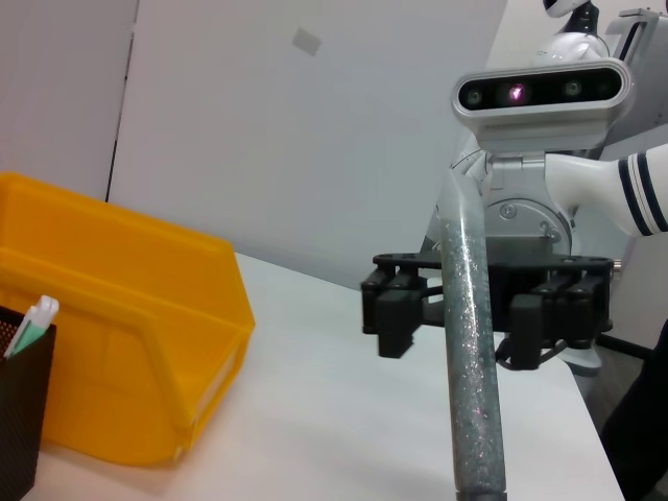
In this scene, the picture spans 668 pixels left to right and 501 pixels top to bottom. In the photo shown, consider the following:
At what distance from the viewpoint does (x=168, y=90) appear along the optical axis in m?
0.77

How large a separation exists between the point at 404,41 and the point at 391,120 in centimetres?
8.9

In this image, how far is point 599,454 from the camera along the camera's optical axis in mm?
582

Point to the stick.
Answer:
(470, 346)

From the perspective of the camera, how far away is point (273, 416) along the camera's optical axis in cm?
50.0

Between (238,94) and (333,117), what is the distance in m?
0.12

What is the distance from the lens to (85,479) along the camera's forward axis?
15.44 inches

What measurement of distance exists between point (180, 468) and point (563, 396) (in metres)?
0.42

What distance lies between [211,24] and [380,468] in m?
0.53

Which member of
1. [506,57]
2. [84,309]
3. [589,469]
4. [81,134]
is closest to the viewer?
[84,309]

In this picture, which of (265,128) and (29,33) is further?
(265,128)

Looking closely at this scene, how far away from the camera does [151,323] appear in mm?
354

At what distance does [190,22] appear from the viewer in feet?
2.44

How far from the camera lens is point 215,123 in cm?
77.7

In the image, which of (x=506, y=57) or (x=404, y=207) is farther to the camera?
(x=506, y=57)

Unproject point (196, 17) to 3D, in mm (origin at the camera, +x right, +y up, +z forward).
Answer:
(-150, 273, 739)

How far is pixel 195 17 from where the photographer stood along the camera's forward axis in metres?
0.74

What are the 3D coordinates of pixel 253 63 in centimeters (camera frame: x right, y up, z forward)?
(-8.6, 22.3, 74.8)
